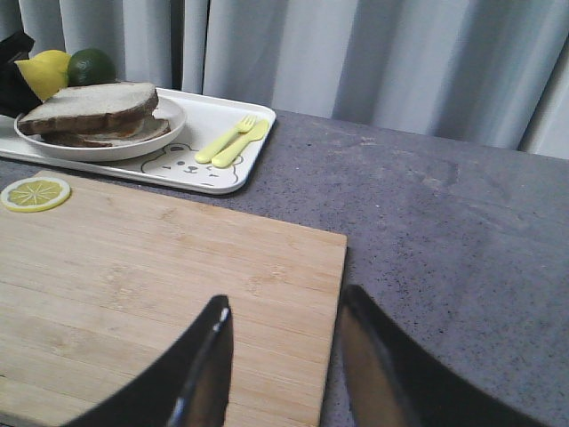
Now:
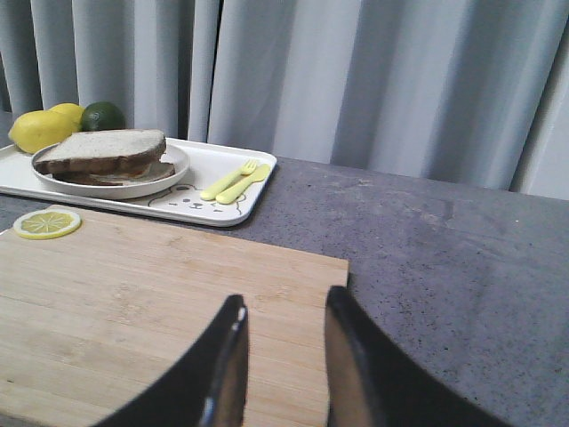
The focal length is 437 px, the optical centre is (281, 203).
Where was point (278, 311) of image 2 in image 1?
[274, 295]
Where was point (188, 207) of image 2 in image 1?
[182, 171]
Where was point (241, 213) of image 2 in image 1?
[237, 178]
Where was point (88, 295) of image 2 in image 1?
[79, 278]
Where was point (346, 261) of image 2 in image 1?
[344, 237]
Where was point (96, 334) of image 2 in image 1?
[88, 321]
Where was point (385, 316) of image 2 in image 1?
[382, 295]
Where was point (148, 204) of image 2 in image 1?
[141, 167]
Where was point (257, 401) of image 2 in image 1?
[249, 396]
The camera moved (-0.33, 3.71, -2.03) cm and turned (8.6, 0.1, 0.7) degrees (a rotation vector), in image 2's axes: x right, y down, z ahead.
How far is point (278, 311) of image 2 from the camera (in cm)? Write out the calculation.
Match in image 1: (274, 295)
Lens distortion: small
Corrected for the turn = (274, 295) rotated by (-8.6, -0.1, -0.7) degrees = (274, 366)
Parallax in y = 366 - 311 = 55 px
Pixels from centre = 366 - 203 = 163 px
Depth = (focal length × move down - pixels from centre × move ahead) / parallax = (437 × 3.71 - 163 × (-2.03)) / 55 = (1621.27 - (-330.89)) / 55 = 1952.16 / 55 = 35.5 cm
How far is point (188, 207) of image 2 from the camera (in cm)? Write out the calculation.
Match in image 1: (182, 171)
Lens distortion: small
Corrected for the turn = (182, 171) rotated by (-8.6, -0.1, -0.7) degrees = (181, 238)
Parallax in y = 238 - 207 = 31 px
Pixels from centre = 238 - 203 = 35 px
Depth = (focal length × move down - pixels from centre × move ahead) / parallax = (437 × 3.71 - 35 × (-2.03)) / 31 = (1621.27 - (-71.05)) / 31 = 1692.32 / 31 = 54.6 cm
